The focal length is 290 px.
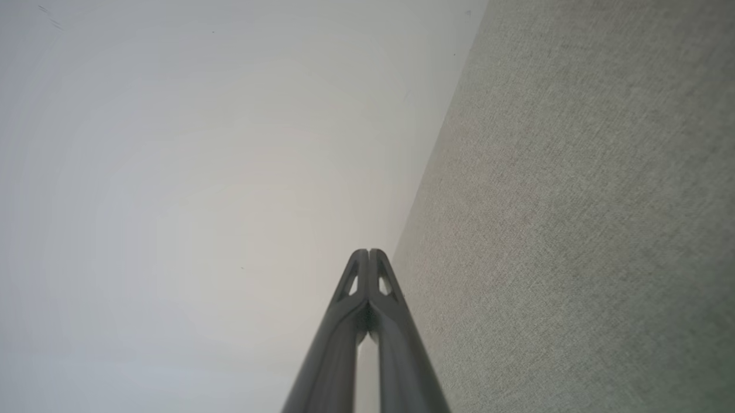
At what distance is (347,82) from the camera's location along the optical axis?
48.1 cm

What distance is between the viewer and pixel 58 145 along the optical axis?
45.4cm

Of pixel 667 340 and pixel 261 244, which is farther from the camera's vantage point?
pixel 261 244

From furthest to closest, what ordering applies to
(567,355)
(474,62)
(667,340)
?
(474,62)
(567,355)
(667,340)

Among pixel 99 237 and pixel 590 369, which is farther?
pixel 99 237

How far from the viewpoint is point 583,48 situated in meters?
0.16

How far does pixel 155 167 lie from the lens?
50.3 centimetres

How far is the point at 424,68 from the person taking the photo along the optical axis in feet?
1.64

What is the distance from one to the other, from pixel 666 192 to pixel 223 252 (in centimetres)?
65.1

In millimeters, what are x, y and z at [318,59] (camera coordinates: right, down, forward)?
(-78, -235, 457)

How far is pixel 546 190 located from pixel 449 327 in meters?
0.15

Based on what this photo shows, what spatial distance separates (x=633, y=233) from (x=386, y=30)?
1.543 ft

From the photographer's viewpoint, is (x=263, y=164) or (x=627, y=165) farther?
(x=263, y=164)

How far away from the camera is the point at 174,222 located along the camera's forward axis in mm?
553

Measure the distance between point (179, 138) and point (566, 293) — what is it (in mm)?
566

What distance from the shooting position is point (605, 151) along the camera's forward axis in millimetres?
140

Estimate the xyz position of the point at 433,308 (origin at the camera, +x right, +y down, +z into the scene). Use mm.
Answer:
(67, 103, 293)

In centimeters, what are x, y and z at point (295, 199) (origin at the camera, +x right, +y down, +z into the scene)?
(-13.8, -1.4, 55.9)

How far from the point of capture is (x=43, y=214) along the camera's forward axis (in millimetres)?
503

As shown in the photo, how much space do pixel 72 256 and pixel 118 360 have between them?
0.32 meters

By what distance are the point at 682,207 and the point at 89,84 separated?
0.66m

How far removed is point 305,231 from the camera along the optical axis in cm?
59.3

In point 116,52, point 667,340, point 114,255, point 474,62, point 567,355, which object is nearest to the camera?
point 667,340
